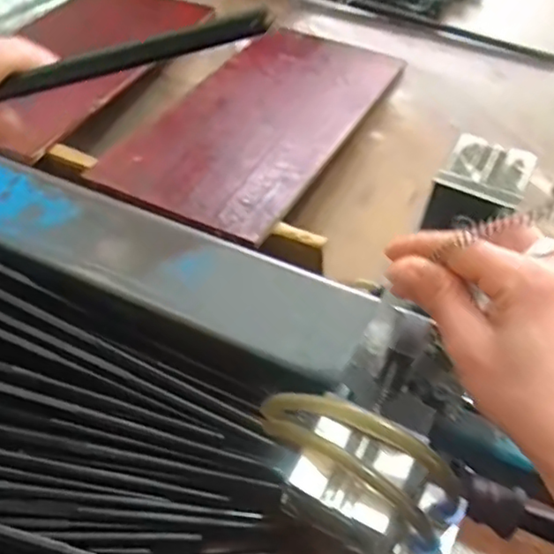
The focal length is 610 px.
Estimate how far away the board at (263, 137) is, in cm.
59.0
